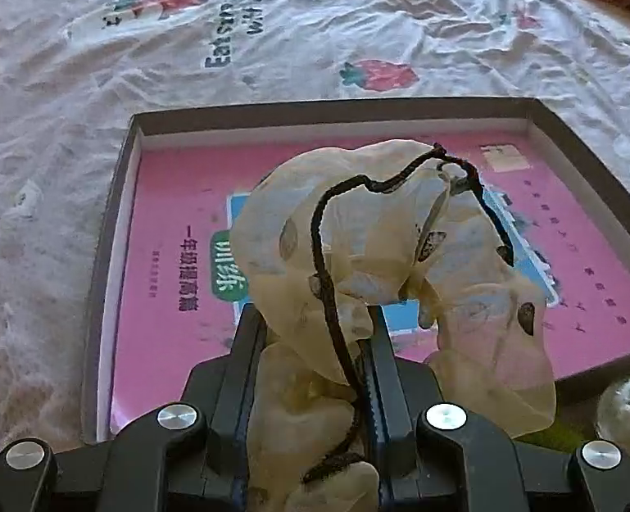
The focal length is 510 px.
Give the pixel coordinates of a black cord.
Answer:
(323,280)

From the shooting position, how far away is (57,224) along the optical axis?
0.269 meters

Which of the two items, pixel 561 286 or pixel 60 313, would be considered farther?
pixel 561 286

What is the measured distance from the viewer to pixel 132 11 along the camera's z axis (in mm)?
476

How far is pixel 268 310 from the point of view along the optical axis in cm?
10.0

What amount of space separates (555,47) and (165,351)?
52.5 cm

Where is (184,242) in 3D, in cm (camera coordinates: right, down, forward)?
(-7.2, -0.6, 27.3)

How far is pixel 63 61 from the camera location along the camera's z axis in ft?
1.286

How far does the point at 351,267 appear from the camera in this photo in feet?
0.355

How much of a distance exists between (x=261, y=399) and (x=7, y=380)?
171 millimetres

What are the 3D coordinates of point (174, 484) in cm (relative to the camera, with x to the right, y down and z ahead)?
(-2.2, 3.6, 7.2)

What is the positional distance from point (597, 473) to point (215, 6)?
0.549 metres

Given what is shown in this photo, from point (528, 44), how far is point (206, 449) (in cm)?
56.8

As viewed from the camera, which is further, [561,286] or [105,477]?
[561,286]

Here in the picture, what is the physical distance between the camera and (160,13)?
18.72 inches

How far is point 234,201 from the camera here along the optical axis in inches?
11.79

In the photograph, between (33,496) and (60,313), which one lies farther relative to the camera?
(60,313)

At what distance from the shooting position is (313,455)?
9.5cm
